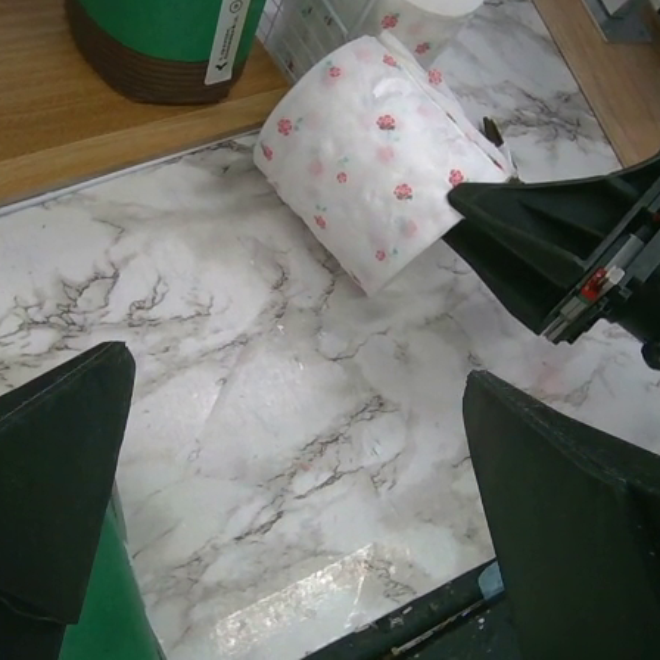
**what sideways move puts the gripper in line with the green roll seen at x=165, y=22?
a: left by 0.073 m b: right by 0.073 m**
a

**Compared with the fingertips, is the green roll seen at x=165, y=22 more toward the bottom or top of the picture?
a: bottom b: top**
b

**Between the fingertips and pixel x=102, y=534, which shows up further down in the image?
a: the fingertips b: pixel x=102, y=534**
b

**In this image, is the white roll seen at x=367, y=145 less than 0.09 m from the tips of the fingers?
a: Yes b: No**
b

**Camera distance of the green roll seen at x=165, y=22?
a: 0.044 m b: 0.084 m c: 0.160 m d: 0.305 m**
d

